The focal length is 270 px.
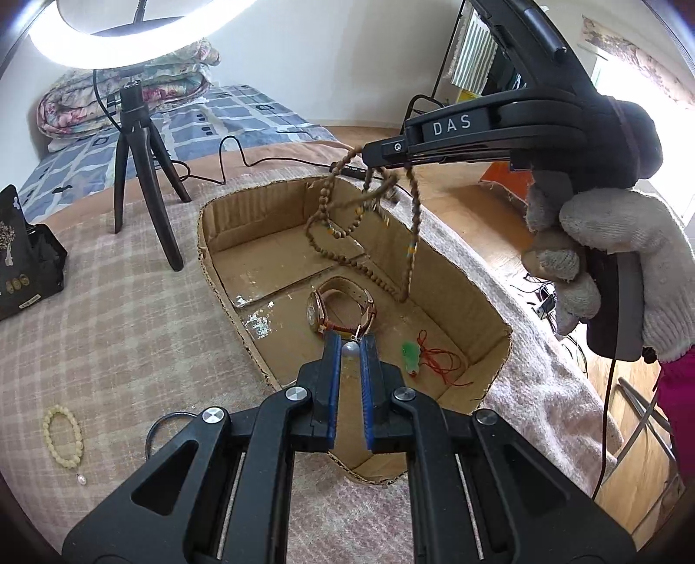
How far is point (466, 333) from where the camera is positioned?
22.7 centimetres

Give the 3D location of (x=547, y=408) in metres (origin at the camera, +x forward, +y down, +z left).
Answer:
(0.201, 0.146, -0.215)

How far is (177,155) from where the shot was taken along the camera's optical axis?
43.5cm

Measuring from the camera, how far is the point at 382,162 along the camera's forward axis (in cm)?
16.7

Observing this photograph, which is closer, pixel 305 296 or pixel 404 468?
pixel 404 468

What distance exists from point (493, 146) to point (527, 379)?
259 millimetres

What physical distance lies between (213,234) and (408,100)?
2.154 metres

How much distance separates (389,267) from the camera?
0.924ft

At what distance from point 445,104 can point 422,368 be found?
6.655ft

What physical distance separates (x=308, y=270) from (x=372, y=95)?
1.886 metres

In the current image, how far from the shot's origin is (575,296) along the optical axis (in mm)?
97

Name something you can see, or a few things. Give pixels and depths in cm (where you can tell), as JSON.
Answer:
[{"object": "cardboard box", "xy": [226, 225], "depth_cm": 25.2}, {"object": "green pendant", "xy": [411, 353], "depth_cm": 21.8}, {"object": "wristwatch", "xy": [341, 304], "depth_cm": 24.7}, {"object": "plaid blanket", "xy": [108, 329]}, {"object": "small grey pearl earring", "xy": [351, 350]}, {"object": "dark bangle", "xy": [167, 427]}]

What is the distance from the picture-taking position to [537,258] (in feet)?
0.353

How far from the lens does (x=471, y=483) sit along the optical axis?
4.8 centimetres

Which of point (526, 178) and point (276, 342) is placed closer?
point (276, 342)

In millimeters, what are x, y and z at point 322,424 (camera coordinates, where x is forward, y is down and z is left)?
(66, 42, 7)

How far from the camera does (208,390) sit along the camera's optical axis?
0.562 feet
